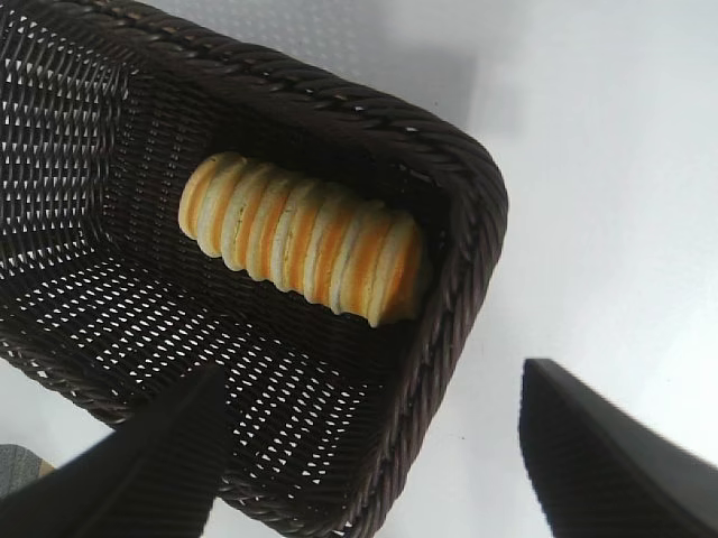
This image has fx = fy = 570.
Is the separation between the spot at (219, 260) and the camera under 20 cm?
no

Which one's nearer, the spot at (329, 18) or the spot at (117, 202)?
the spot at (329, 18)

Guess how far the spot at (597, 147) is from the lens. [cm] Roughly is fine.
approximately 27 cm

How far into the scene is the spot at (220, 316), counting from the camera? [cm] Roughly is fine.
approximately 34 cm

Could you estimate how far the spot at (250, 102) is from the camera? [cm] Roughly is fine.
approximately 31 cm

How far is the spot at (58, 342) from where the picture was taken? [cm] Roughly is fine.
approximately 29 cm

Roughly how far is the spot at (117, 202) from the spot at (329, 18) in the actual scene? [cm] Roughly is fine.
approximately 17 cm

